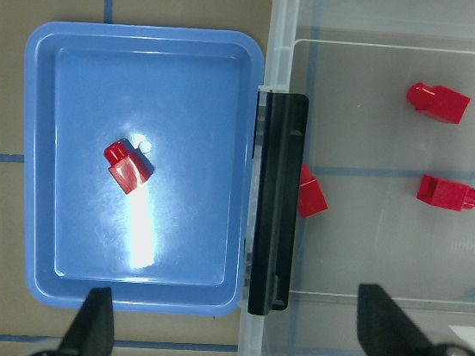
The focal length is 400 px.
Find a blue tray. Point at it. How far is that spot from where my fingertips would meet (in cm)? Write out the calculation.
Where the fingertips would meet: at (232, 294), depth ≈ 16.0 cm
Blue tray: at (173, 90), depth ≈ 46.9 cm
Ahead = object depth − fingertip depth = 46.9 − 16.0 = 30.9 cm
Right of the fingertips ≈ -4.5 cm
Down from the fingertips ≈ -12.8 cm
Distance = √(ahead² + right² + down²) = √(30.9² + (-4.5)² + (-12.8)²) = 33.7 cm
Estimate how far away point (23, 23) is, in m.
0.464
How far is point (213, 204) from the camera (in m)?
0.487
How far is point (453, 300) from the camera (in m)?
0.496
